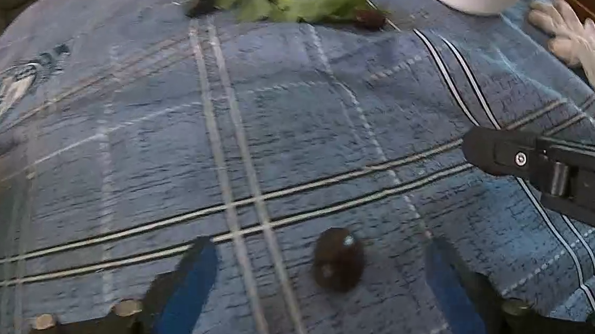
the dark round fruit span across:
0.8 inches
